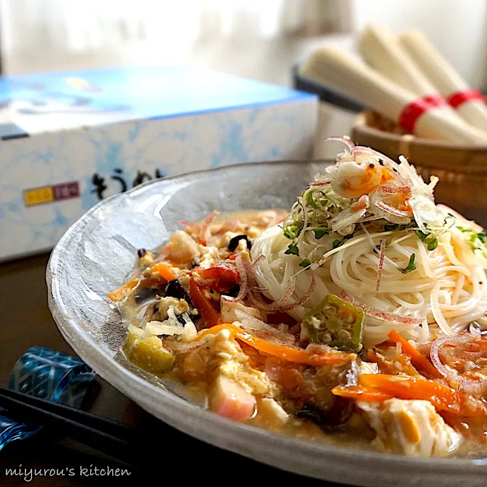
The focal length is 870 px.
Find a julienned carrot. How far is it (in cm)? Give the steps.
Location: (283, 349)
Opposite edges: (202, 332), (347, 361)
Span in the image = √((347 - 202)² + (361 - 332)²) = 148 px
True span ≈ 4.9 cm
Depth = focal length × true span / span in the image = 870 × 4.9 / 148 = 28.8 cm
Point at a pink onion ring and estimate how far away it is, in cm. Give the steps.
Location: (381, 313)
Opposite edges: (340, 297), (420, 324)
Span in the image = √((420 - 340)² + (324 - 297)²) = 84 px
True span ≈ 3.0 cm
Depth = focal length × true span / span in the image = 870 × 3.0 / 84 = 31.1 cm
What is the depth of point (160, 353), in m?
0.290
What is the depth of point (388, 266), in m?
0.321
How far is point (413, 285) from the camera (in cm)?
32.2
